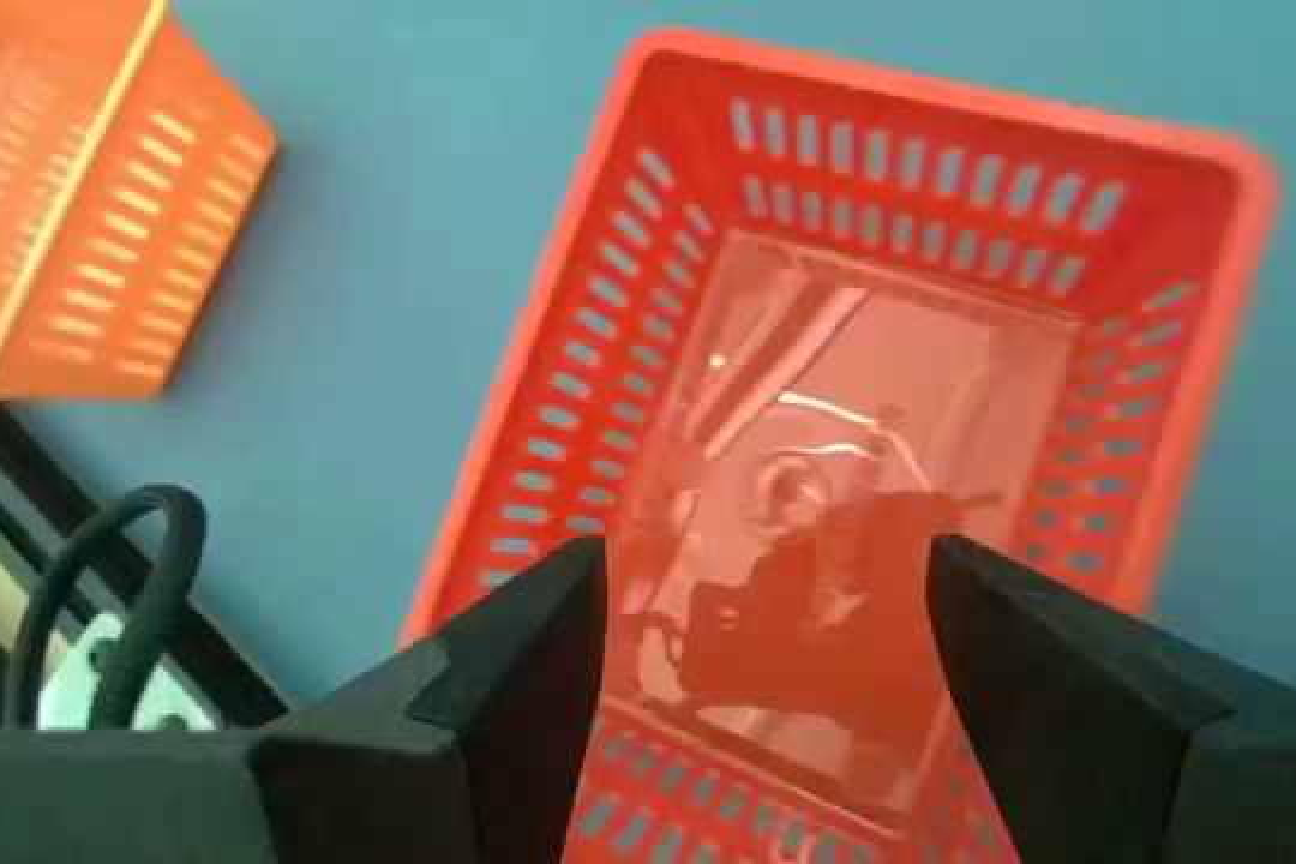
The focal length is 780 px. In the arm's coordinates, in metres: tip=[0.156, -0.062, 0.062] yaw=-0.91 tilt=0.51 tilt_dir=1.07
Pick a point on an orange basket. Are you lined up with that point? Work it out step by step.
Orange basket: at (92, 145)
Going straight down, the gripper lands at: (803, 556)
Gap right in the image ≈ -0.161 m
Gap up in the image ≈ 0.097 m
Image right, in the arm's axes = (cos(yaw), sin(yaw)) = (cos(-0.91), sin(-0.91)) = (0.614, -0.790)
Image up, in the arm's axes = (-sin(yaw), cos(yaw)) = (0.790, 0.614)
Move = gap right × image right + gap up × image up = -0.161 × (0.614, -0.790) + 0.097 × (0.790, 0.614) = (-0.022, 0.187) m
Goal = tip + move = (0.156, -0.062) + (-0.022, 0.187) = (0.134, 0.125) m
Distance to move = √((-0.022)² + 0.187²) = 0.188 m
Lined up (within 0.02 m)? 0.188 ≥ 0.02, so no
